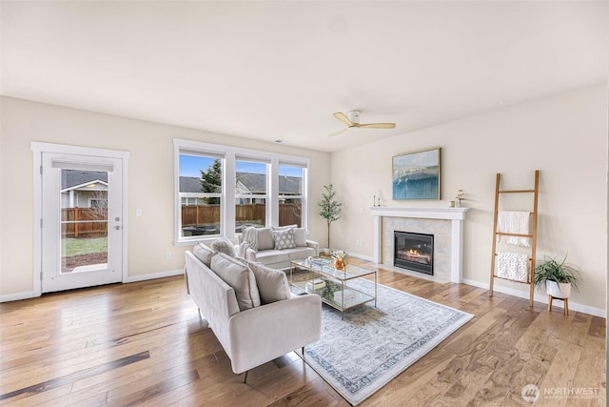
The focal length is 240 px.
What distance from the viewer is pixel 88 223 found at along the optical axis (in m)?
3.69

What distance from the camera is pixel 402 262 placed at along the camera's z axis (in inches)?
192

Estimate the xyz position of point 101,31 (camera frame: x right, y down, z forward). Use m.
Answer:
(-1.63, -1.38, 1.96)

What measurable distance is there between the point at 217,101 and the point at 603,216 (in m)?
4.88

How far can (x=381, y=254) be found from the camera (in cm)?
520

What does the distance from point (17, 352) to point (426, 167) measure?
563 cm

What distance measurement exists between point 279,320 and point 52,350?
2.13m

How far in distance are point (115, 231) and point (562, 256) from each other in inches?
248

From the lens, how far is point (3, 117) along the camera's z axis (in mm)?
3143

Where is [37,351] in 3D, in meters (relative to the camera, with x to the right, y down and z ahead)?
(-2.37, 1.31, 2.16)

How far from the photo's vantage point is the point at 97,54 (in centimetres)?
225

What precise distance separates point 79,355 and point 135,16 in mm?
2803

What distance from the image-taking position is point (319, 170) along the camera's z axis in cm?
635

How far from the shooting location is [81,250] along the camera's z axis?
366 centimetres

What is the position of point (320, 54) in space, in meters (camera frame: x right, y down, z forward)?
(0.15, -1.38, 2.26)

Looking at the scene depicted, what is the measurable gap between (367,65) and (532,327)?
3.20 metres

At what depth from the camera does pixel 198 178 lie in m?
4.69

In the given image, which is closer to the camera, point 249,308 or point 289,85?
point 249,308

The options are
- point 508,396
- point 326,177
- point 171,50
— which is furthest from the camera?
point 326,177

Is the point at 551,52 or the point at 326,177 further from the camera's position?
the point at 326,177

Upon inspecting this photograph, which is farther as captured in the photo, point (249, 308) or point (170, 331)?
point (170, 331)

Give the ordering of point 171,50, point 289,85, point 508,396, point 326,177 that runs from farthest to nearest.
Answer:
point 326,177 → point 289,85 → point 171,50 → point 508,396

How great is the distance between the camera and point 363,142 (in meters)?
5.51
